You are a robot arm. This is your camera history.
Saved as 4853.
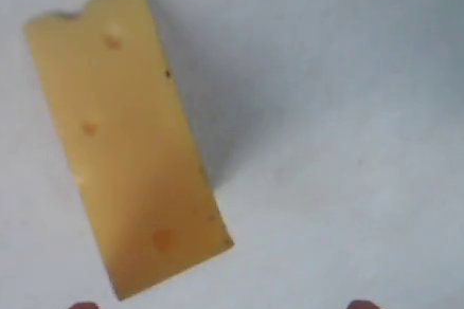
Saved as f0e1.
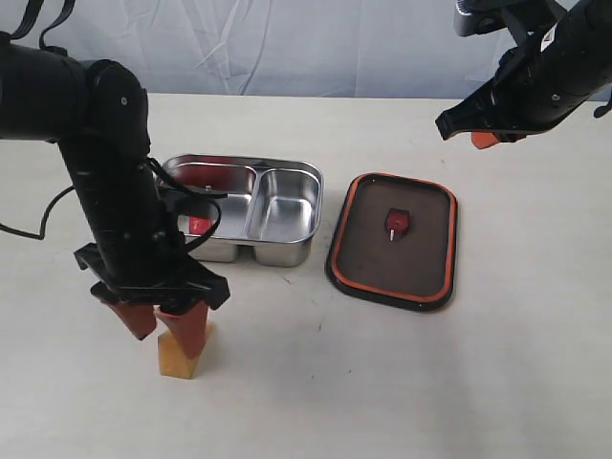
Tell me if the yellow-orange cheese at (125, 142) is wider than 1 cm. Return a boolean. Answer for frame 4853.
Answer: True
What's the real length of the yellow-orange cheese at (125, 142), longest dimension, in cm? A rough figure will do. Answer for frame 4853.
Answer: The true length of the yellow-orange cheese at (125, 142), not its pixel size, is 7 cm.
